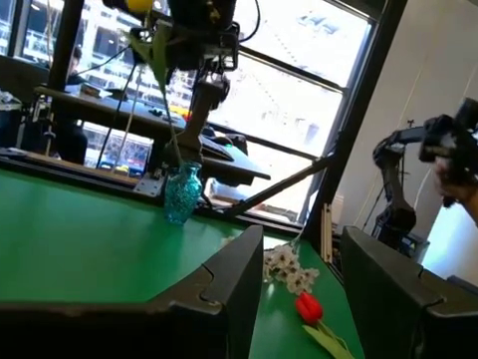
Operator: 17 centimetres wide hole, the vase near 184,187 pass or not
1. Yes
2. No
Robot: 1
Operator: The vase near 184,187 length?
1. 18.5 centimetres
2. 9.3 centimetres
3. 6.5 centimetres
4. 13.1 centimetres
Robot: 4
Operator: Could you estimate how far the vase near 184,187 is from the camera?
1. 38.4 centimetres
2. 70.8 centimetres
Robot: 2
